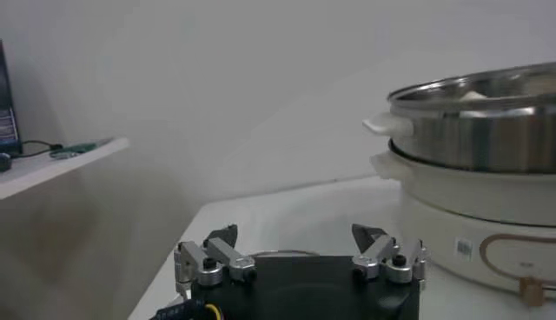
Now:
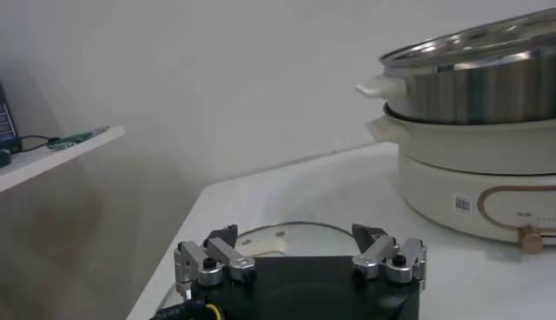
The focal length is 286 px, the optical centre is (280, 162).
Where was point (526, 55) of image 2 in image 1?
[530, 110]
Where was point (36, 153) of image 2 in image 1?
[38, 160]
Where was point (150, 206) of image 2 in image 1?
[146, 220]
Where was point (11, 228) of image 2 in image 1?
[1, 232]
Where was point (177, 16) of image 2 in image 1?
[192, 37]
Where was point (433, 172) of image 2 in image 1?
[434, 213]
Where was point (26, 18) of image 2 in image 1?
[46, 28]
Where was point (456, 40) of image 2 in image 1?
[461, 83]
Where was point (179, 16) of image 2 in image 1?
[193, 37]
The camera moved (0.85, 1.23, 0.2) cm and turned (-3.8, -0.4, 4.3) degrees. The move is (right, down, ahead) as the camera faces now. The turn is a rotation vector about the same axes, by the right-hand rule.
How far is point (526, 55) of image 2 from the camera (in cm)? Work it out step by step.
Match in image 1: (530, 110)
Lens distortion: small
With the camera's turn undone = (530, 110) rotated by (3.8, 0.4, -4.3) degrees = (532, 71)
Disparity in y = 71 - 55 = 16 px
Pixels from centre = 71 - 162 = -91 px
Depth = (focal length * move down - pixels from centre * move ahead) / disparity = (286 * 1.23 - (-91) * 0.2) / 16 = (351.78 - (-18.2)) / 16 = 369.98 / 16 = 23.1 cm
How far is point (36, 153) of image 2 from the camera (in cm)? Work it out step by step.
Match in image 1: (38, 160)
Lens distortion: small
With the camera's turn undone = (38, 160) rotated by (3.8, 0.4, -4.3) degrees = (41, 159)
Disparity in y = 159 - 153 = 6 px, too small to triangulate
Estimated depth: about 50.1 cm
